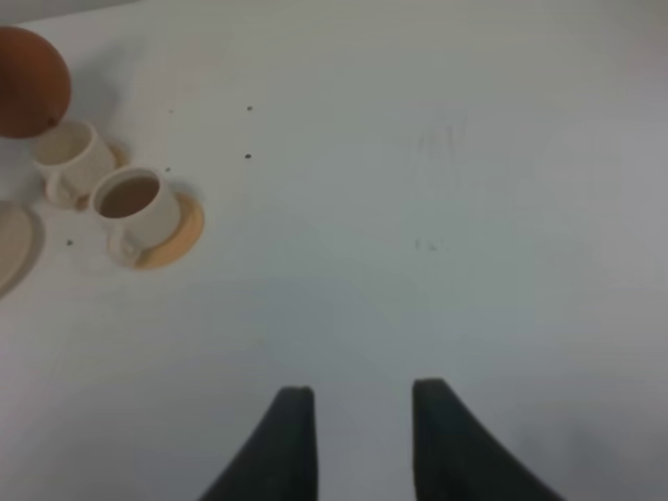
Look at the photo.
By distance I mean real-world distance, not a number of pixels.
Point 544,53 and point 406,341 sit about 312 mm from each other.
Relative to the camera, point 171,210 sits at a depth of 473 mm.
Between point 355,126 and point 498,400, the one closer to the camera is point 498,400.
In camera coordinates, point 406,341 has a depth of 406 mm.
